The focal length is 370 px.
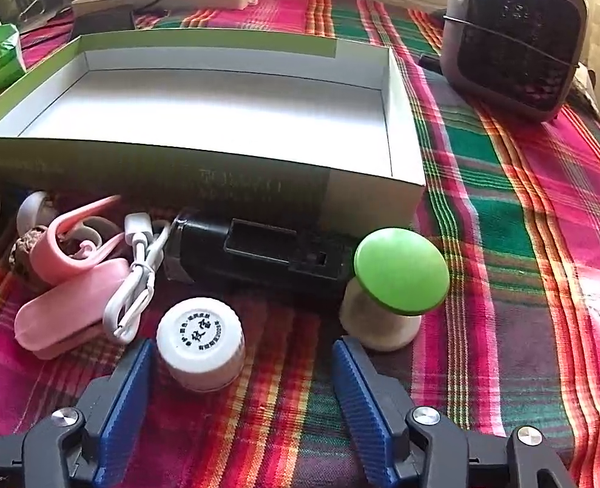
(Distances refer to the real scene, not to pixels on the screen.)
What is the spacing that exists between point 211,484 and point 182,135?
0.571 ft

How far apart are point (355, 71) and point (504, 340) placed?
194 millimetres

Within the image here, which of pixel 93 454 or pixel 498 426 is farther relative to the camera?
pixel 498 426

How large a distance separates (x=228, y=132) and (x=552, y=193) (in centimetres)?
21.0

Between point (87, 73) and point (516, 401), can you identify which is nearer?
point (516, 401)

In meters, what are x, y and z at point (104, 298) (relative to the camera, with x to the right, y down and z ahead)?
(-0.061, 0.017, 0.106)

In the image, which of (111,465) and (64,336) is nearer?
(111,465)

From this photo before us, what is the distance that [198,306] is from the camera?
0.365 ft

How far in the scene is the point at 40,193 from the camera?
131 mm

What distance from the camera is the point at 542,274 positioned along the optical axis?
160 mm

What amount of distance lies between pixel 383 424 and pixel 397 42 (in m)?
0.378

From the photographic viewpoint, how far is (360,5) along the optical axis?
0.434 meters

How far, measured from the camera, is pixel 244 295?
0.450ft

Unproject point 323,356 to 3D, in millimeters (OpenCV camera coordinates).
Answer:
(9, 39, 126)

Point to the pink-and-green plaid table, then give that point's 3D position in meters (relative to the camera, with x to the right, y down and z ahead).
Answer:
(546, 267), at (0.130, 0.011, 0.164)

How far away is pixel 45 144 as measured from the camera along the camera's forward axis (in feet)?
0.438

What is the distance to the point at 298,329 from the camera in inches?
5.18

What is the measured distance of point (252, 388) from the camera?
0.379ft
